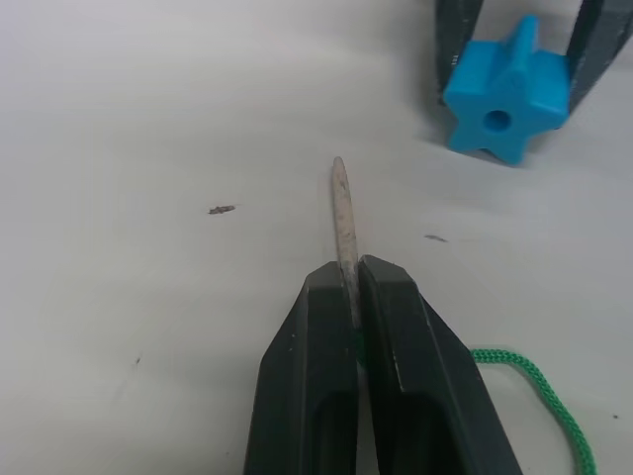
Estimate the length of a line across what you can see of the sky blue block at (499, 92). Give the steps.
Real size ≈ 3.4 cm
Edges: (467, 46), (530, 136)
Size in the image = √((530 - 467)² + (136 - 46)²) = 110 px
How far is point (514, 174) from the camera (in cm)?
11.9
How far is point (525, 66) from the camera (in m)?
0.102
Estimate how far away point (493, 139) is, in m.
0.119
